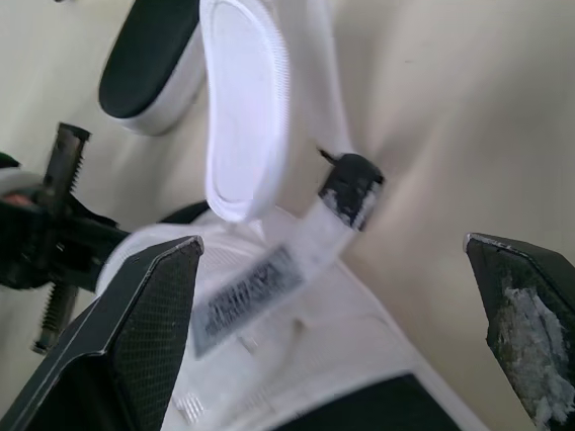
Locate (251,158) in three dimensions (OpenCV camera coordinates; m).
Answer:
(-0.011, -0.017, 0.123)

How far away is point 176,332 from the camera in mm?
85

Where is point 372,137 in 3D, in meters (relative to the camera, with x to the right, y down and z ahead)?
(0.035, -0.032, 0.163)

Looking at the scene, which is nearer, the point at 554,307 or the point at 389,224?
the point at 554,307

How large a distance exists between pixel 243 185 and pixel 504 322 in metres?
0.081

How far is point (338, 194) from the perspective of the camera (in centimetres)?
13.3

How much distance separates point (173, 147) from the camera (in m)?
0.246

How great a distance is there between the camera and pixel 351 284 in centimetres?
14.2

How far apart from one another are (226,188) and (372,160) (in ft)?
0.206

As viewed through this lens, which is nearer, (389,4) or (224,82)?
(224,82)

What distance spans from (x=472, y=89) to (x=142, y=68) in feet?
0.652

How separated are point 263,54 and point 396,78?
76 mm

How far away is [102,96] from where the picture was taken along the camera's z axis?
0.270m

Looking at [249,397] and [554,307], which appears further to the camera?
[249,397]

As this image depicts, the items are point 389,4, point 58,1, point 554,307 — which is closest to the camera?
point 554,307

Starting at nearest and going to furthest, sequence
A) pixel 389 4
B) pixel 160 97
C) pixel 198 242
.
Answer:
1. pixel 198 242
2. pixel 389 4
3. pixel 160 97

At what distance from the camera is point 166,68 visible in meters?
0.240

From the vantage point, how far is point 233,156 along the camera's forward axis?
130 mm

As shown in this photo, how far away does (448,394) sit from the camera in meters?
0.108

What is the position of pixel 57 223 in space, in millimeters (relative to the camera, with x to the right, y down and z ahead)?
(-111, 4, 195)

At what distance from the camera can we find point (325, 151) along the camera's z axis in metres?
0.171

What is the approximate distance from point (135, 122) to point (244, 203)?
0.541ft

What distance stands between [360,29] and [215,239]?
0.392ft
